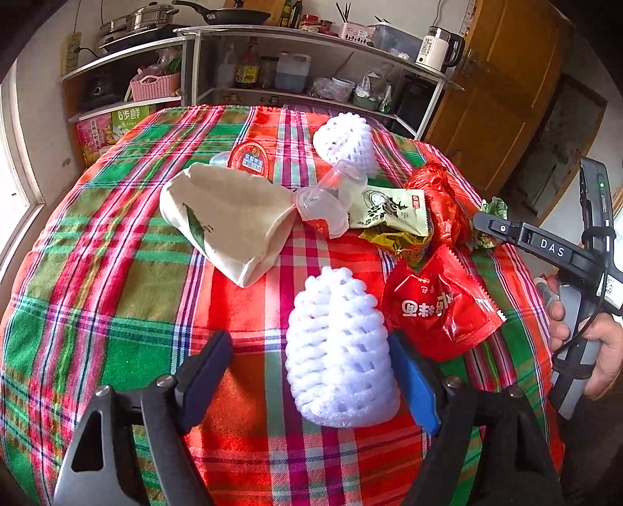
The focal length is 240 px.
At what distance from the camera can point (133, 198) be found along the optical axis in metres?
0.165

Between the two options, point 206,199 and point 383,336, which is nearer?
point 383,336

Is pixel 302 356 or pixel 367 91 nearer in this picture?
pixel 302 356

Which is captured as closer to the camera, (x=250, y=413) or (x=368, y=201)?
(x=250, y=413)

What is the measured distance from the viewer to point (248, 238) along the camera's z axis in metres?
0.144

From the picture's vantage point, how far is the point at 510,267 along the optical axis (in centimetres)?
21.8

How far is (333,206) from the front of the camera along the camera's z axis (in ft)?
0.591

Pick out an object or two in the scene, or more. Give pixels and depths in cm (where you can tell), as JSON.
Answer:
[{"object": "plaid tablecloth", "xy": [117, 280], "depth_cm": 11.9}, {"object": "white foam fruit net", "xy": [340, 350]}]

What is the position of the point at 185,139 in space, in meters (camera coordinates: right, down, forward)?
(-0.156, -0.164, 0.245)

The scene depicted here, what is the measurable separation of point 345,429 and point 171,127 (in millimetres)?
394

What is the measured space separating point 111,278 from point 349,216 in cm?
18.3

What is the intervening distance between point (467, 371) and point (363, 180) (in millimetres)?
183

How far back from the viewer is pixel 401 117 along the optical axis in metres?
1.053

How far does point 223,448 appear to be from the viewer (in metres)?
0.081

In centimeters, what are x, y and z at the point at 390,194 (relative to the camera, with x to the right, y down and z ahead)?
(7.6, -6.7, 20.2)

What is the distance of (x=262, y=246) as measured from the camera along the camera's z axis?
0.478 feet

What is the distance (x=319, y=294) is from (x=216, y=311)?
62mm

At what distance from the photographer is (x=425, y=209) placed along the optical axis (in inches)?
7.19
